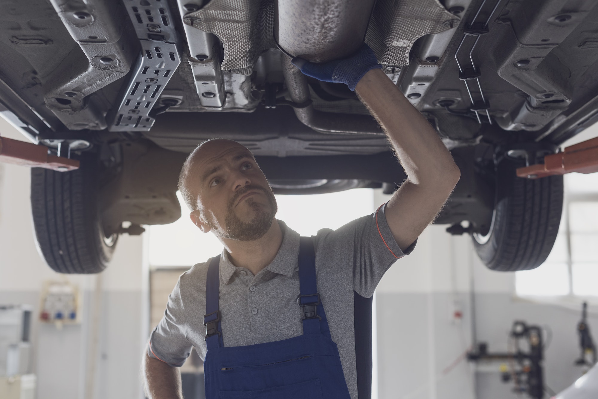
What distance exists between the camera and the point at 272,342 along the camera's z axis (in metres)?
1.33

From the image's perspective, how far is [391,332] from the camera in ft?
16.9

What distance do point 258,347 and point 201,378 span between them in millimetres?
3887

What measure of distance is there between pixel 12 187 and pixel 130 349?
7.01ft

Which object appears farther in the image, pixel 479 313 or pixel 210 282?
pixel 479 313

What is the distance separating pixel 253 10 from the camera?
0.94 meters

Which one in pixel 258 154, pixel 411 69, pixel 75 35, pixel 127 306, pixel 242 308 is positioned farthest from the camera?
pixel 127 306

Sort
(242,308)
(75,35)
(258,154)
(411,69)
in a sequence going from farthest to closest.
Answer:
(258,154), (242,308), (411,69), (75,35)

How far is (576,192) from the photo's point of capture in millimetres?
5891

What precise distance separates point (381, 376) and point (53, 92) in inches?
181

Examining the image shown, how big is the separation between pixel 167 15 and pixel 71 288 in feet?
15.7

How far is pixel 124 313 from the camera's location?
5.08 meters

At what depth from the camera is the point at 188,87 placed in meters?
1.32

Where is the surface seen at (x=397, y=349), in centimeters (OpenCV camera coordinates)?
(102, 155, 512)

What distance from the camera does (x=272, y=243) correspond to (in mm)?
1486

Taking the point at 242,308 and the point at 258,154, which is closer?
the point at 242,308

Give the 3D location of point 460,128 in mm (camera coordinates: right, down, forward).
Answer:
(506, -221, 1552)

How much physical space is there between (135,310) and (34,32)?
442 centimetres

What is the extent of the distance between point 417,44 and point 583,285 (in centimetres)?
580

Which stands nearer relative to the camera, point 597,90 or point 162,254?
point 597,90

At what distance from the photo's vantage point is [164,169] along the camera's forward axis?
189 centimetres

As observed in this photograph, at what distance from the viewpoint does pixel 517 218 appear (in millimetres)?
1755

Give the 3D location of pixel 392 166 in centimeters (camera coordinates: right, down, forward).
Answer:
(36, -13, 189)
